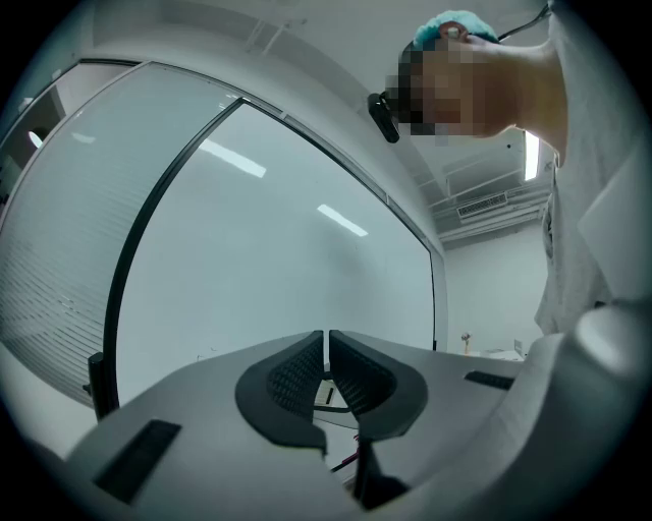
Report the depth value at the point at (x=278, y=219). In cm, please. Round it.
It's 27 cm away.
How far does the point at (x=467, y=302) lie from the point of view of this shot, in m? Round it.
Roughly 2.09 m from the viewpoint.
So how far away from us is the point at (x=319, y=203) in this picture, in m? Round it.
The camera is 0.34 m from the point at (x=319, y=203).
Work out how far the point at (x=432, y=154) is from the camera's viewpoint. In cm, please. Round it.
Its depth is about 168 cm.
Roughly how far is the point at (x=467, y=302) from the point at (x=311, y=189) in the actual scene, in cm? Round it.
I'd say 319 cm.
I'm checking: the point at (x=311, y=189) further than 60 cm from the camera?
nope
